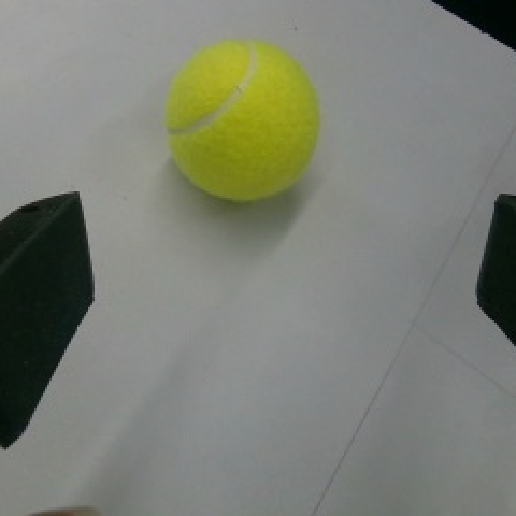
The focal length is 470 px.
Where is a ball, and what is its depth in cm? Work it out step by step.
Position in the image: (244, 104)
Edge pixels: (242, 39), (242, 201)
Size in pixels = 201 − 39 = 162 px
Actual size ≈ 6.3 cm
Distance = focal length × actual size ÷ size in pixels = 470 × 6.3 ÷ 162 = 18.3 cm
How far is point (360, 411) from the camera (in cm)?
18.5
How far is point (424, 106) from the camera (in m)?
0.286
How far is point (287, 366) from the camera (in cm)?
18.8
